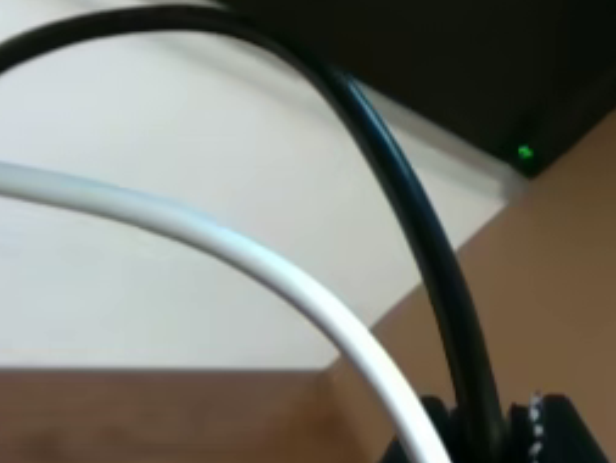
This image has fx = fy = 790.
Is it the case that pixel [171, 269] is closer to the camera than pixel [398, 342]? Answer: yes
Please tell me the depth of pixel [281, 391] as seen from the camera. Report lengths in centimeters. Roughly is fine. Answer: 106
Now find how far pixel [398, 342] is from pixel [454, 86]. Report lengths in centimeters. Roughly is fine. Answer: 38
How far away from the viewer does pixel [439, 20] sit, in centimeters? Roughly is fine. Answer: 83
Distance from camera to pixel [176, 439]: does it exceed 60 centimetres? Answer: yes
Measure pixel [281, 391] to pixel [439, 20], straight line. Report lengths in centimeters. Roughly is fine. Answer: 52
